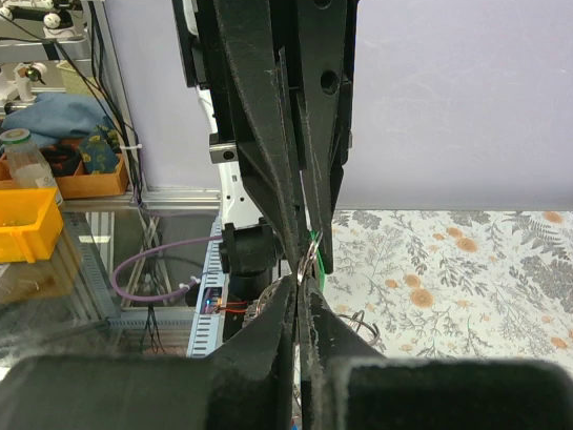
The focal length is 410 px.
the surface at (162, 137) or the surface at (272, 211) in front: surface at (272, 211)
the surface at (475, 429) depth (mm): 29
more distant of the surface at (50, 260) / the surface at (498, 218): surface at (498, 218)
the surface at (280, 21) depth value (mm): 169
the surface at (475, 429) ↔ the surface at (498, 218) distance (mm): 918
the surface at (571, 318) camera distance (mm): 630
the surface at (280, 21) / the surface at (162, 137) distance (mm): 709
